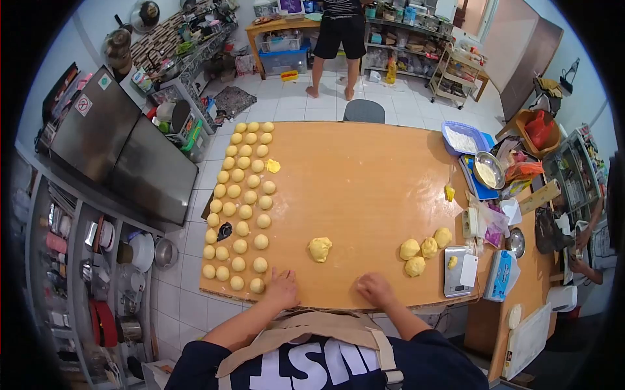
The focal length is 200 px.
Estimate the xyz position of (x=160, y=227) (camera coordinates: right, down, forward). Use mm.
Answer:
(-1304, 209, 1284)

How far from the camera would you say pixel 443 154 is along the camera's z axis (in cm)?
72.2

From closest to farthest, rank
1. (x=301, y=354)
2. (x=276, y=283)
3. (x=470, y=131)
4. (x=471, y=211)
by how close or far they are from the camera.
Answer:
1. (x=301, y=354)
2. (x=276, y=283)
3. (x=471, y=211)
4. (x=470, y=131)

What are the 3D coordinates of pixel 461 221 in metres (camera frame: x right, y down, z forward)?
(0.537, 0.070, 0.603)

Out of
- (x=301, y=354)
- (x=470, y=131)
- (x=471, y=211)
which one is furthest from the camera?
(x=470, y=131)

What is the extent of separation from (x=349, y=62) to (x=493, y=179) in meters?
1.554

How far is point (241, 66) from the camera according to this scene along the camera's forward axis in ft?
6.399

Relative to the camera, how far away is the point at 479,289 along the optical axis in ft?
1.649

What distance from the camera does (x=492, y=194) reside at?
0.592 meters

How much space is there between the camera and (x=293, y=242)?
62.9 centimetres

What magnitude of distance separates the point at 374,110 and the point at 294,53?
4.470 feet

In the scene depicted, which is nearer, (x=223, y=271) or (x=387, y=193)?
(x=223, y=271)

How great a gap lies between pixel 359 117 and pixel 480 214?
0.917 m

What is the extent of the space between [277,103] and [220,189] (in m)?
1.512

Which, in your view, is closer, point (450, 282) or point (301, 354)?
point (301, 354)

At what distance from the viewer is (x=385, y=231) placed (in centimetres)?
63.1

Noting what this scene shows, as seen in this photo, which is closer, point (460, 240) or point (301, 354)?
point (301, 354)

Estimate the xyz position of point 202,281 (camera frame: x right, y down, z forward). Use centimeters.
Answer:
(-40.3, 27.7, 58.1)

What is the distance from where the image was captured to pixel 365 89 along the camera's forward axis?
1.923 m

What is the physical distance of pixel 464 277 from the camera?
0.518 metres

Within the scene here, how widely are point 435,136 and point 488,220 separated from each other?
44.0cm

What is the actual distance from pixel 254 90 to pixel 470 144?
221.5 cm

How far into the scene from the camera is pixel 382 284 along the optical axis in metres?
0.504
